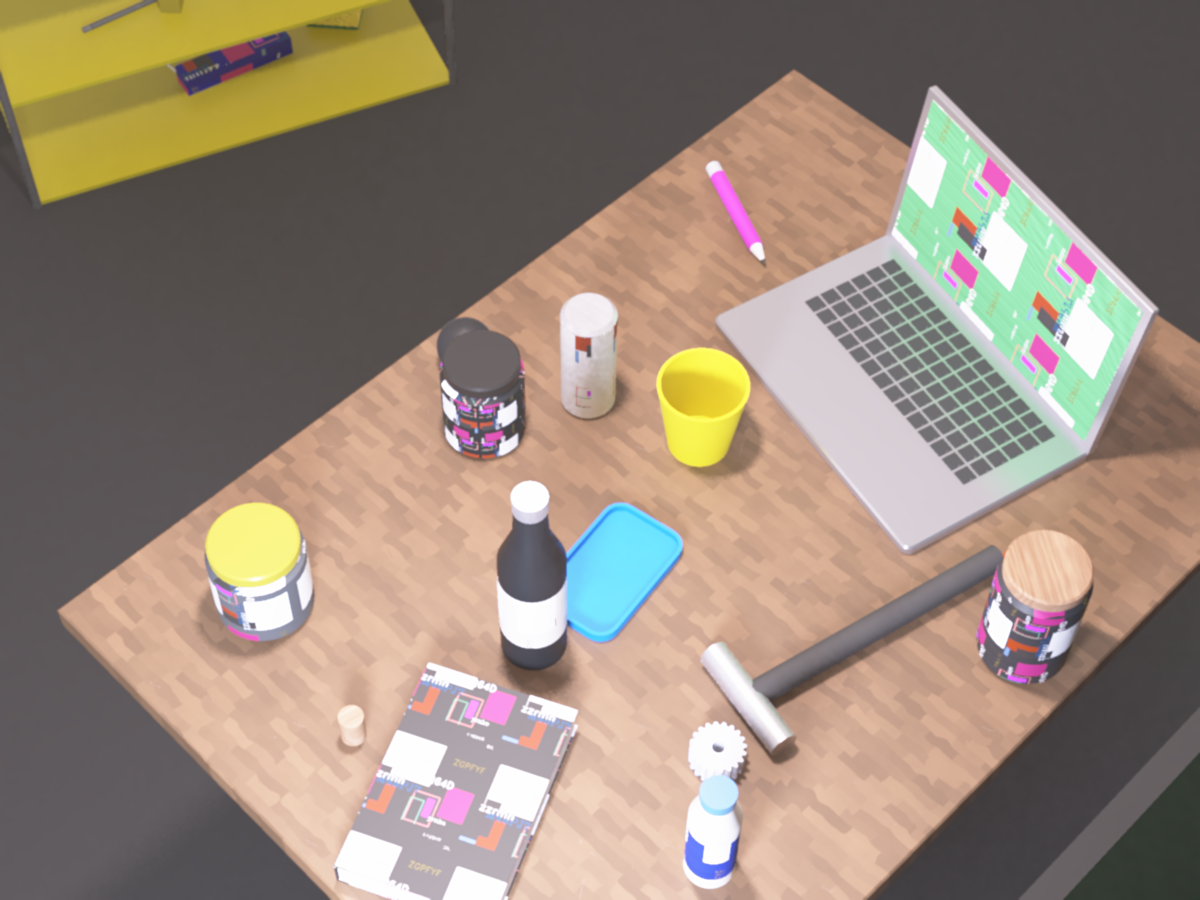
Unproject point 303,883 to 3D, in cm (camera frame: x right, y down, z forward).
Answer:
(-35.6, 52.1, 246.4)

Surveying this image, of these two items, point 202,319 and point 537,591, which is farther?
point 202,319

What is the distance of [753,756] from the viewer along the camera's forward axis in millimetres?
1788

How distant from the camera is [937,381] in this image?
201.7 cm

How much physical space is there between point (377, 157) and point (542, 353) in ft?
3.96

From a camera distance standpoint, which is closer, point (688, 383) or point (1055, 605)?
point (1055, 605)

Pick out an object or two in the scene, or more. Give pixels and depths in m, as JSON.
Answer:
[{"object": "cup", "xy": [701, 397], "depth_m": 1.981}, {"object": "bottle", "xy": [713, 833], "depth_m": 1.636}]

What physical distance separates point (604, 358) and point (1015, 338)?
40.8 cm

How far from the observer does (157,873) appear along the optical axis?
2.47m

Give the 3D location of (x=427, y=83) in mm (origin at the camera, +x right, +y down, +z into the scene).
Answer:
(-273, -581, 3251)

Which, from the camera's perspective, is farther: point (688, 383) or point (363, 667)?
point (688, 383)

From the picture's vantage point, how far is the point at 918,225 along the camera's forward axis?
6.801ft

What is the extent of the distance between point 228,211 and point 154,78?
12.27 inches

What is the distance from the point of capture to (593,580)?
1.89m

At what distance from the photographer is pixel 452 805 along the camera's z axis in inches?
67.95

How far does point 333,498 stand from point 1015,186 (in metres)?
0.70

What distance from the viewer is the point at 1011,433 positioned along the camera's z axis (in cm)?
198.0

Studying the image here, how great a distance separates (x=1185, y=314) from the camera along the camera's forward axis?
118.09 inches
